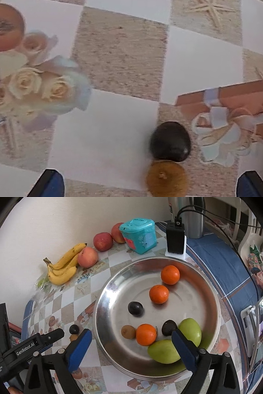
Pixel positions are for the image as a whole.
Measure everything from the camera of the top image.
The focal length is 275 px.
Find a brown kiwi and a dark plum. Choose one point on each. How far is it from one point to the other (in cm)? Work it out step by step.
Brown kiwi: at (167, 180), depth ≈ 15.6 cm
Dark plum: at (170, 140), depth ≈ 16.6 cm
Offset in the image plane ≈ 2.3 cm
Depth offset = 16.6 − 15.6 = 1.0 cm
Straight-line distance = √(offset in the image plane² + depth offset²) = √(2.3² + 1.0²) = 2.5 cm
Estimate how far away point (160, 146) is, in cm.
16.6
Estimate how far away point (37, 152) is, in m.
0.163
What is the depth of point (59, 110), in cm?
17.3
